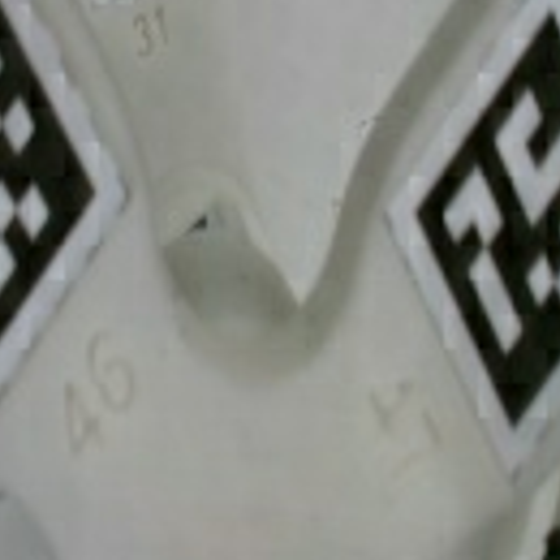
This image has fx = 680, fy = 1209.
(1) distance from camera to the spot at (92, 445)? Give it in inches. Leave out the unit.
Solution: 2.8
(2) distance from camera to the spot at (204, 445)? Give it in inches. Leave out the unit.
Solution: 2.9
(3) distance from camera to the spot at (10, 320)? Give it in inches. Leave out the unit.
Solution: 2.7
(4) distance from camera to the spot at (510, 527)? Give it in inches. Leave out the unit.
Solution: 7.4
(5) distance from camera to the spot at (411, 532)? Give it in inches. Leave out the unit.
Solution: 3.1
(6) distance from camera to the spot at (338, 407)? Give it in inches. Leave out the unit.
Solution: 3.0
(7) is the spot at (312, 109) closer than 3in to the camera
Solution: no
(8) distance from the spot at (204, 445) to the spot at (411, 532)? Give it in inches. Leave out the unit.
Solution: 1.0
